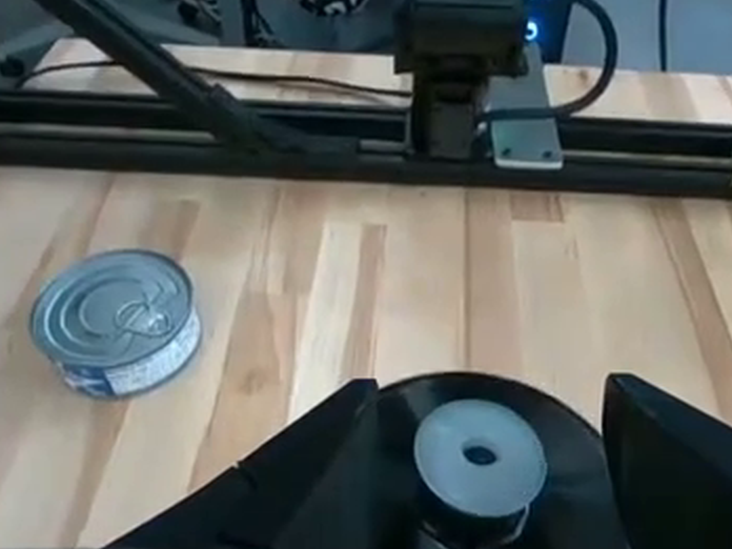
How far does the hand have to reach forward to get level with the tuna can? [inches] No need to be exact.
10
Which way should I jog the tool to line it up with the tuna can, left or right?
left
